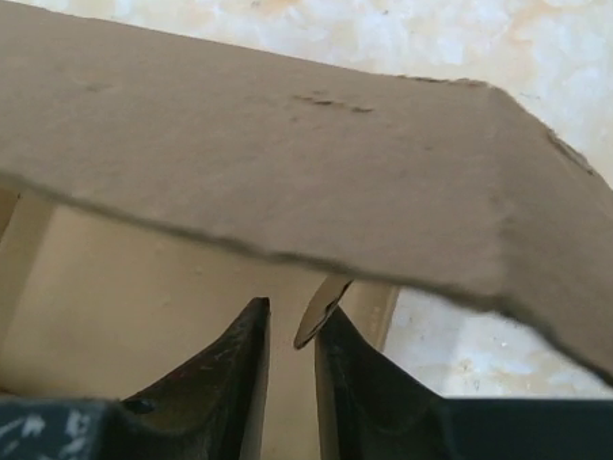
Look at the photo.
- When you look at this photo, can you tell me which of the two, point [248, 316] or point [539, 64], is positioned farther away from the camera that took it?
= point [539, 64]
- Tell me the distance from the viewpoint to point [427, 19]. Answer in metres. Roughly is fine. Number only.
= 0.34
- Estimate the real-world distance between point [539, 64] and point [380, 417]. Answer in metres. Roughly is fine. Number only.
= 0.32
- From where the camera sits, does point [380, 417] lie nearer than point [147, 327]? True or false?
= true
- please estimate depth for point [124, 376]
Answer in metres. Roughly is fine. Number only.
= 0.32
- What's the spatial distance between point [427, 19] and point [147, 327] in metres? Roughly is fine. Number only.
= 0.26
- Tell me how far into the scene point [472, 425] sits, measured from the camera. Answer in metres. Roughly is fine. Number only.
= 0.03
